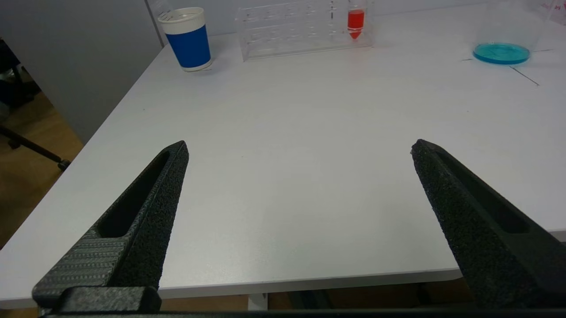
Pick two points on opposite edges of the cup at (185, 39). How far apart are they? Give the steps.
Physical span ~ 6.7 cm
Edge pixels: (169, 42), (207, 37)
Span in the image = sqrt((207 - 169)**2 + (42 - 37)**2) = 38 px
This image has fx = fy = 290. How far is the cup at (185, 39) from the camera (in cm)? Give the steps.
Depth = focal length * physical span / span in the image = 290 * 6.7 / 38 = 51.1 cm
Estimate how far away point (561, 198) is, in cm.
23.8
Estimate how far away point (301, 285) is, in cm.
21.7
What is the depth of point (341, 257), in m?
0.22
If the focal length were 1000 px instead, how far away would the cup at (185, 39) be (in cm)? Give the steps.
Depth = focal length * physical span / span in the image = 1000 * 6.7 / 38 = 176.3 cm
